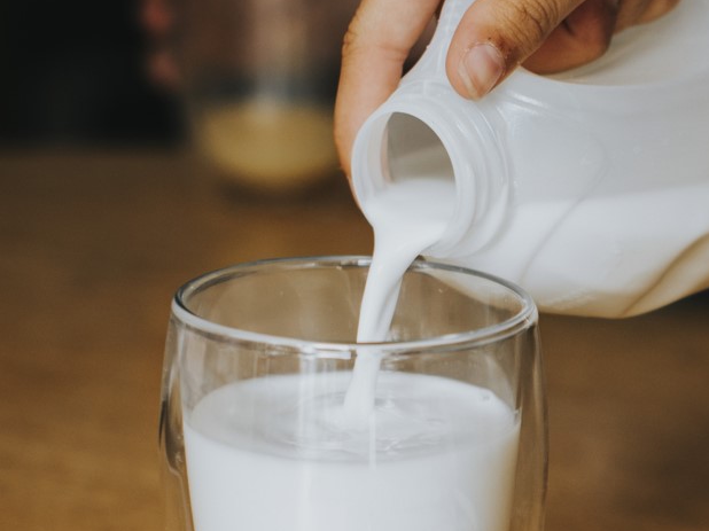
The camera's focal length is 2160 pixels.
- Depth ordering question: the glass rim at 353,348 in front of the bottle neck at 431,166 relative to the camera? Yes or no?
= Yes
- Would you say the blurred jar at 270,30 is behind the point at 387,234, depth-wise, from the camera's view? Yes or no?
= Yes
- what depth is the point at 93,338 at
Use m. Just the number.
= 0.75
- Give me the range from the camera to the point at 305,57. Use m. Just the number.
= 0.95
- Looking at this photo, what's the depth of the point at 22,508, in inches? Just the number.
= 23
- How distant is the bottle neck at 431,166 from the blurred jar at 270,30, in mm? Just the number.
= 463
